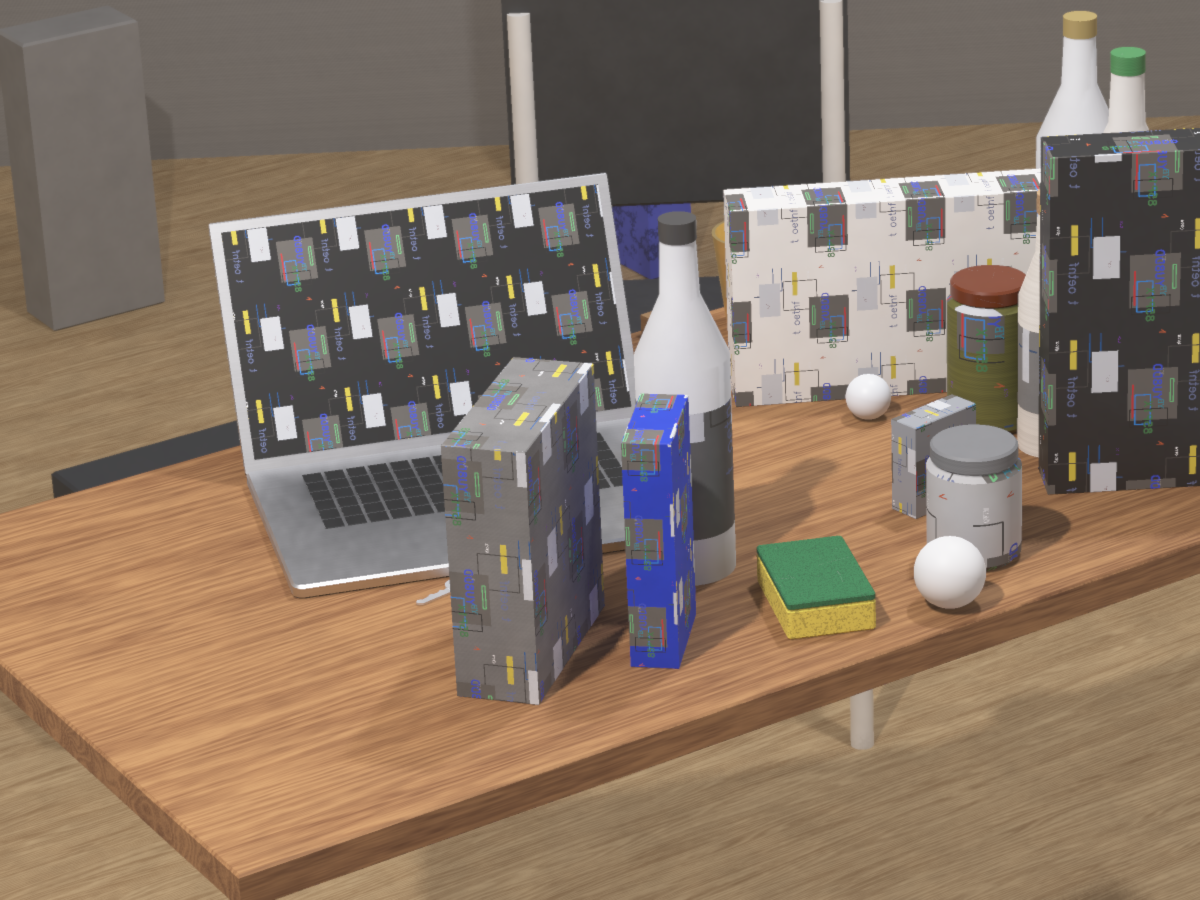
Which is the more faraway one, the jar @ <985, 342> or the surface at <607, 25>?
surface at <607, 25>
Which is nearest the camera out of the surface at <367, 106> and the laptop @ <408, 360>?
laptop @ <408, 360>
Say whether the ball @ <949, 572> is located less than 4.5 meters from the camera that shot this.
yes
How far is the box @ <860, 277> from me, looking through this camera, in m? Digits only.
3.27
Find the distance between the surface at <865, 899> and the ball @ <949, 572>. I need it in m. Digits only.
1.35
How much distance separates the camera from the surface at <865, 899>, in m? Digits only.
4.20
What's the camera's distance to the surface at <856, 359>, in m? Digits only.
3.31
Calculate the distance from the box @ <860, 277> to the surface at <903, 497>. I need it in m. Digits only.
0.26
